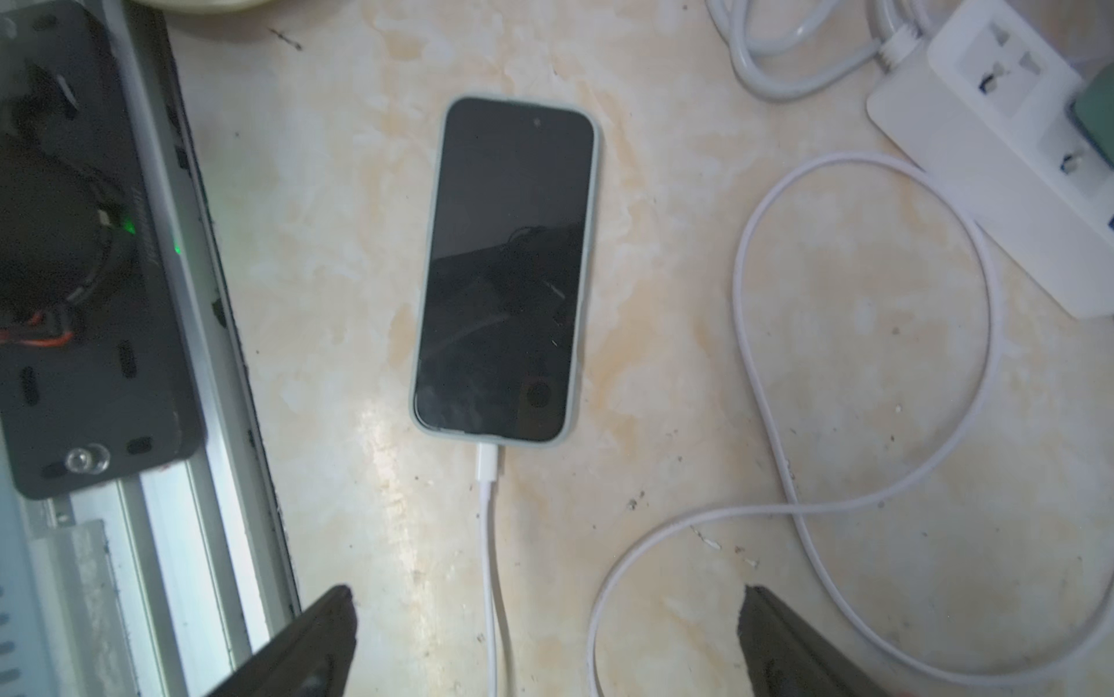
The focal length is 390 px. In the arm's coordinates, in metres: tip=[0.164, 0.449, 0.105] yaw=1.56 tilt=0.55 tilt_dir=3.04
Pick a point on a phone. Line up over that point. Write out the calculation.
Phone: pixel (493, 390)
Spot straight below the gripper: (543, 500)
Error right in the picture ≈ -0.023 m
Error up in the picture ≈ 0.048 m
Picture right, in the arm's axes = (cos(yaw), sin(yaw)) = (cos(1.56), sin(1.56)) = (0.011, 1.000)
Picture up, in the arm's axes = (-sin(yaw), cos(yaw)) = (-1.000, 0.011)
Move = error right · picture right + error up · picture up = -0.023 · (0.011, 1.000) + 0.048 · (-1.000, 0.011) = (-0.048, -0.022) m
Goal = tip + move = (0.164, 0.449) + (-0.048, -0.022) = (0.116, 0.427) m
Length of the move = √((-0.048)² + (-0.022)²) = 0.053 m
Lined up before the move (within 0.02 m)? 0.053 ≥ 0.02, so no
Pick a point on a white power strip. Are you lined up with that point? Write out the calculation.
White power strip: pixel (972, 100)
Spot straight below the gripper: (543, 500)
Error right in the picture ≈ 0.185 m
Error up in the picture ≈ 0.165 m
Picture right, in the arm's axes = (cos(yaw), sin(yaw)) = (cos(1.56), sin(1.56)) = (0.011, 1.000)
Picture up, in the arm's axes = (-sin(yaw), cos(yaw)) = (-1.000, 0.011)
Move = error right · picture right + error up · picture up = 0.185 · (0.011, 1.000) + 0.165 · (-1.000, 0.011) = (-0.163, 0.187) m
Goal = tip + move = (0.164, 0.449) + (-0.163, 0.187) = (0.001, 0.636) m
Length of the move = √((-0.163)² + 0.187²) = 0.248 m
Lined up (within 0.02 m)? 0.248 ≥ 0.02, so no
